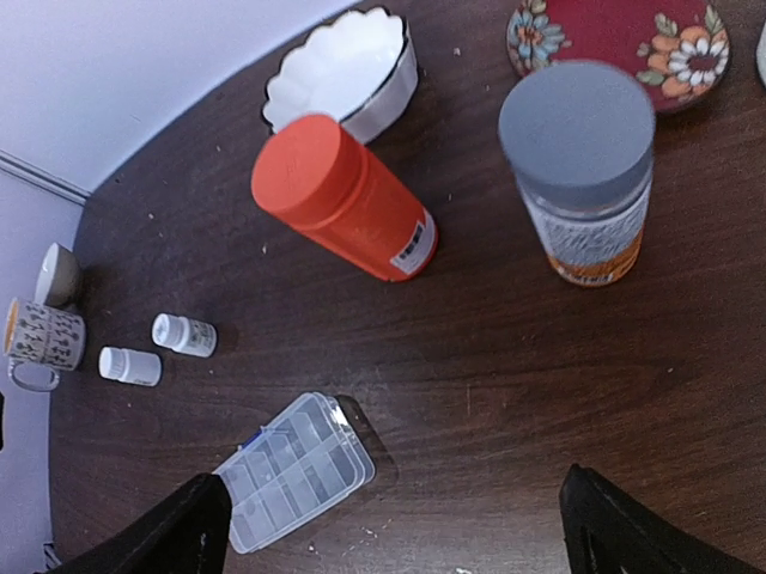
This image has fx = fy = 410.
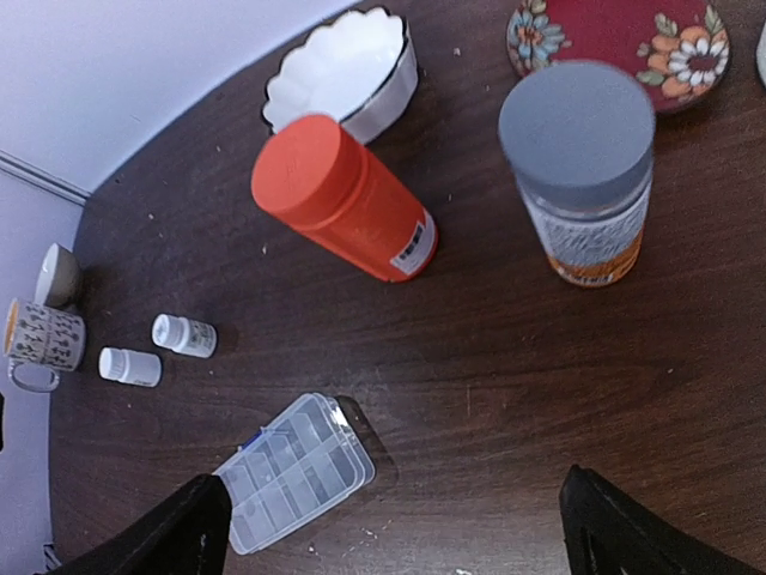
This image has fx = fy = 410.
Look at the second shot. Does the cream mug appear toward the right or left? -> left
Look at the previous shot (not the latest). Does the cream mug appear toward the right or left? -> left
